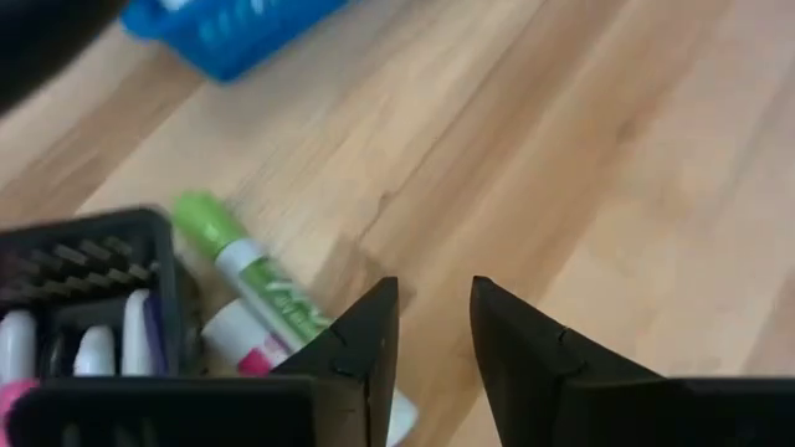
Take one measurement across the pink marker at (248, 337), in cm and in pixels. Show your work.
True size ~ 1.9 cm
Endpoints: (225, 359), (263, 325)
Size in the image = sqrt((263 - 225)**2 + (359 - 325)**2) = 51 px
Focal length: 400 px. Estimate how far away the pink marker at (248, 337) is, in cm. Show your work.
Distance from the camera = focal length * true size / size in the image = 400 * 1.9 / 51 = 14.9 cm
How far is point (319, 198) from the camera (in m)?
0.173
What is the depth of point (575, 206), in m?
0.182
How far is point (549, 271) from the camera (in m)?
0.175
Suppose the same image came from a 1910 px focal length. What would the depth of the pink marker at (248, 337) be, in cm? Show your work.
Distance from the camera = focal length * true size / size in the image = 1910 * 1.9 / 51 = 71.2 cm
